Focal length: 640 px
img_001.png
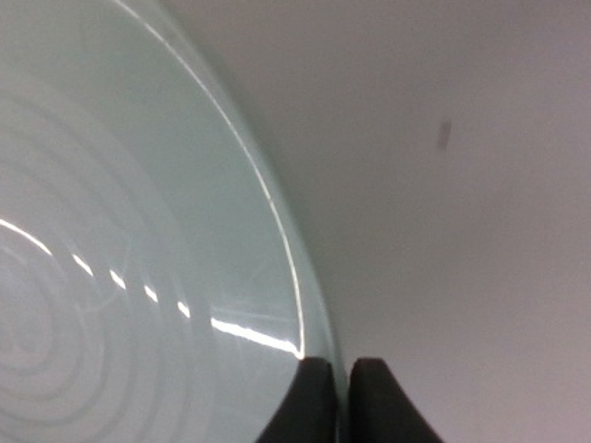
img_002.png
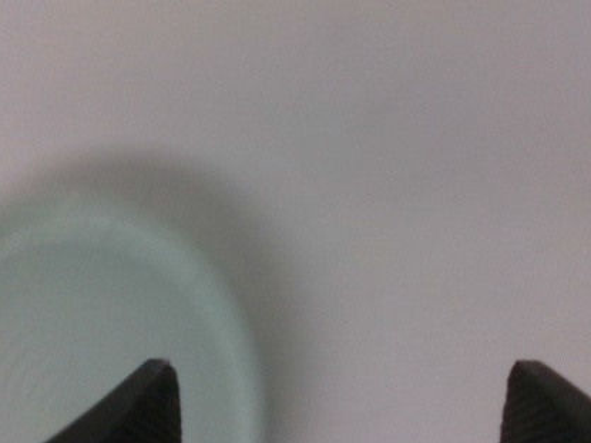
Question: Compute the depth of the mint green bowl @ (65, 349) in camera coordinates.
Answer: 11.1 inches

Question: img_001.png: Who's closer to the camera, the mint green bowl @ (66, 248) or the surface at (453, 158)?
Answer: The mint green bowl @ (66, 248)

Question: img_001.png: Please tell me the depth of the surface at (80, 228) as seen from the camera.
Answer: 5.4 inches

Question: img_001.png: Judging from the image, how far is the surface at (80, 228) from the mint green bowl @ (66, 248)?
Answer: 0.2 inches

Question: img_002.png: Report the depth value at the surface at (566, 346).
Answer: 9.5 inches

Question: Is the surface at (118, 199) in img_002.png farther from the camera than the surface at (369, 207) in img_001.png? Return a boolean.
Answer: True

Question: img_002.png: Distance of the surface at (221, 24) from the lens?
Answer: 10.8 inches

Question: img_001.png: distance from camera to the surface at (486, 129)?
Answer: 7.2 inches

